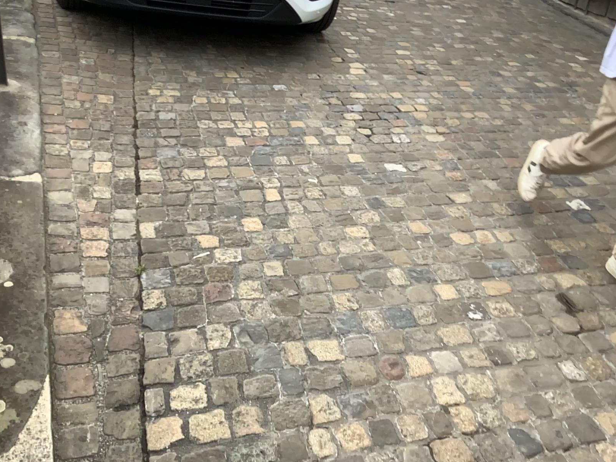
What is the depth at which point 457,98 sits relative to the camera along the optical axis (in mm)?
3948

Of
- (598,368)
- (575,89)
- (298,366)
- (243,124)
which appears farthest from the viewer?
(575,89)

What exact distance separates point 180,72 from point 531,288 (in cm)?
245

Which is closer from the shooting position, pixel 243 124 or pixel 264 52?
pixel 243 124

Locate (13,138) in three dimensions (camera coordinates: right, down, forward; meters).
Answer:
(-1.28, -0.40, 2.63)

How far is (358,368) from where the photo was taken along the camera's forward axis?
1.84 metres

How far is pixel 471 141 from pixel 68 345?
243cm

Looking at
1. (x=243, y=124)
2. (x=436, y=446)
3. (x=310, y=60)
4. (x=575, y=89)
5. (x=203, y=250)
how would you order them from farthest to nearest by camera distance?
(x=575, y=89), (x=310, y=60), (x=243, y=124), (x=203, y=250), (x=436, y=446)

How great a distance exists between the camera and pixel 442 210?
2.70 m

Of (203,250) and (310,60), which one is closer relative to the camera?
(203,250)

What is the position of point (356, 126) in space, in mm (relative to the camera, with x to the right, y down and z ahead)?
(264, -571, 3340)

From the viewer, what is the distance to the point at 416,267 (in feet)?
7.58

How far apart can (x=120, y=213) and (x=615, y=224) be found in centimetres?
215

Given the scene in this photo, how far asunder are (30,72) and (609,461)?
3.18 m

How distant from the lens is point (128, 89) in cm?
335

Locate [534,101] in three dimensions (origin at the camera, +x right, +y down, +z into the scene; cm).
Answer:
(153, -88, 413)

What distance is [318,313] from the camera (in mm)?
2027

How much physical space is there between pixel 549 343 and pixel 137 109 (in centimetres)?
226

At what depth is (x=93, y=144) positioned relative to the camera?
2760 millimetres

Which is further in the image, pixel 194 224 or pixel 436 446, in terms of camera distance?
pixel 194 224

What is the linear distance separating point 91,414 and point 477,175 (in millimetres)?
2148

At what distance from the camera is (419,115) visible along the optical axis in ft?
11.8

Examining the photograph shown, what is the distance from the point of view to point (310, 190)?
8.85 ft
